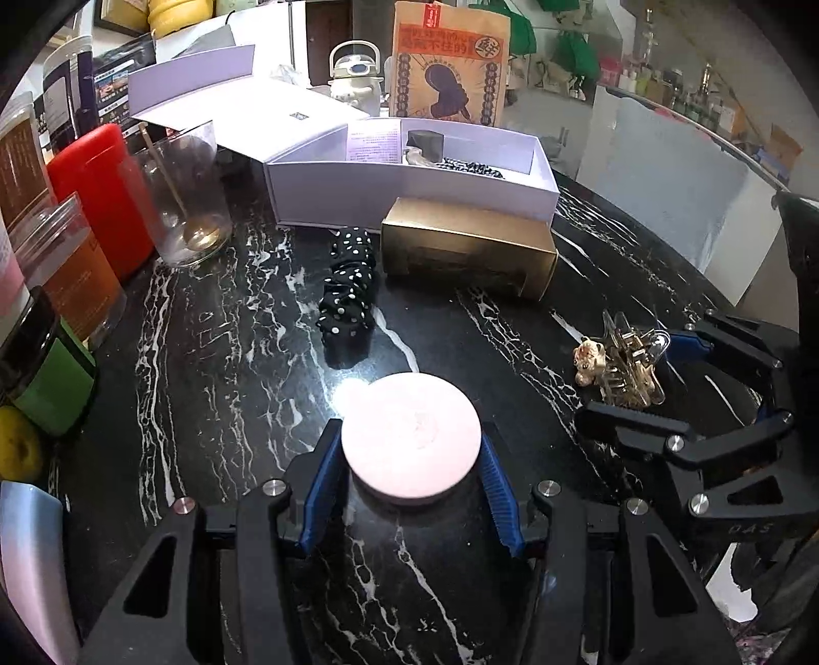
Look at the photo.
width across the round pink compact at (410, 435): 4.6 cm.
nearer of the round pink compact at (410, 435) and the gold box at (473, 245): The round pink compact.
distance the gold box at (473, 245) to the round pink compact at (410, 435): 10.9 cm.
